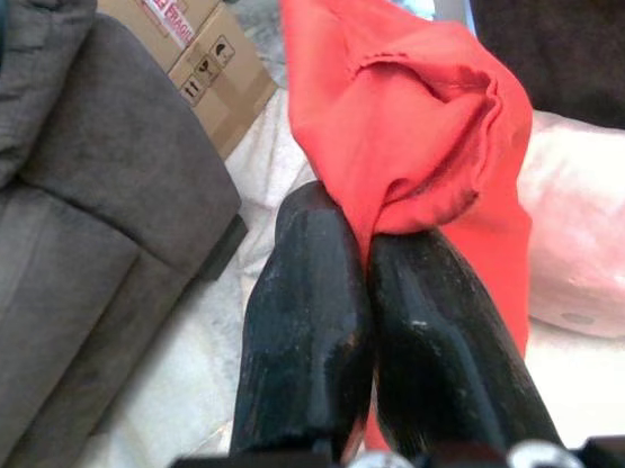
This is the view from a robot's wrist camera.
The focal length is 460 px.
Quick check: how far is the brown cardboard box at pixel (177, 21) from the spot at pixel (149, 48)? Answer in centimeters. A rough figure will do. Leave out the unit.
8

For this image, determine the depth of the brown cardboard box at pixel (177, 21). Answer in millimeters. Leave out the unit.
838

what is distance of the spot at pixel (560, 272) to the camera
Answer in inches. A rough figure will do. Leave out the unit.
19

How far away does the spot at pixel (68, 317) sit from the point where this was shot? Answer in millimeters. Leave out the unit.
611

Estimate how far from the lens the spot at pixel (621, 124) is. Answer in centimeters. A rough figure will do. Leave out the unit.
47

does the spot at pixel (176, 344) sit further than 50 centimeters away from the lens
yes

